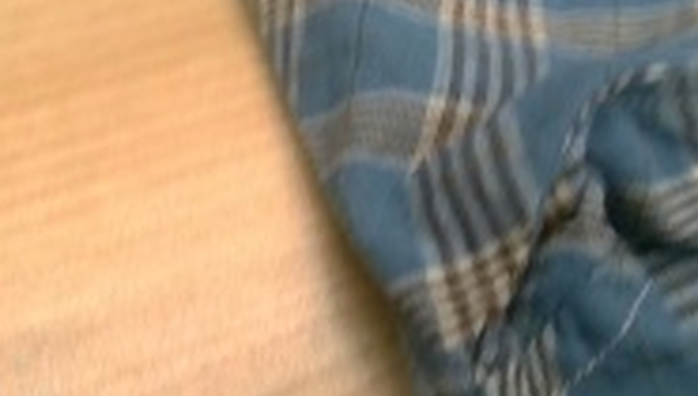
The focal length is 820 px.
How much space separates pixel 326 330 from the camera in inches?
4.76

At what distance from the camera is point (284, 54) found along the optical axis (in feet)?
0.482

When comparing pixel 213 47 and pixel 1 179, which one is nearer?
pixel 1 179

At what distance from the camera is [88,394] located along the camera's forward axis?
0.112 m

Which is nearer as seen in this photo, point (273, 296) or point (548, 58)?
point (273, 296)

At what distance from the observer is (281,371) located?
11.7 cm

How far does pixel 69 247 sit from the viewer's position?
0.410 ft

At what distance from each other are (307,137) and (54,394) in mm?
58

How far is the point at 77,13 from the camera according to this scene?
15.4 cm

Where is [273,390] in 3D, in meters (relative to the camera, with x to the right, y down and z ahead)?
(-0.011, 0.027, 0.115)

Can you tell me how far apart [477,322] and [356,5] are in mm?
61

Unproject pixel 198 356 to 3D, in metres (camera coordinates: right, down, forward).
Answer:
(-0.022, 0.023, 0.117)

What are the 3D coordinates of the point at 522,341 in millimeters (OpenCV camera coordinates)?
(24, 20, 116)

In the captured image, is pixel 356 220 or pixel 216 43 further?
pixel 216 43

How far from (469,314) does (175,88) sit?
0.219 feet

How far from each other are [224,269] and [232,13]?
0.184ft

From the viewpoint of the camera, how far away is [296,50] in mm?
146

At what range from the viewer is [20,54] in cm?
14.7

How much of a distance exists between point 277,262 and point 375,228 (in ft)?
0.055

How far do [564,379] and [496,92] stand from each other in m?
0.050

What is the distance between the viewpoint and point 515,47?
0.483 feet
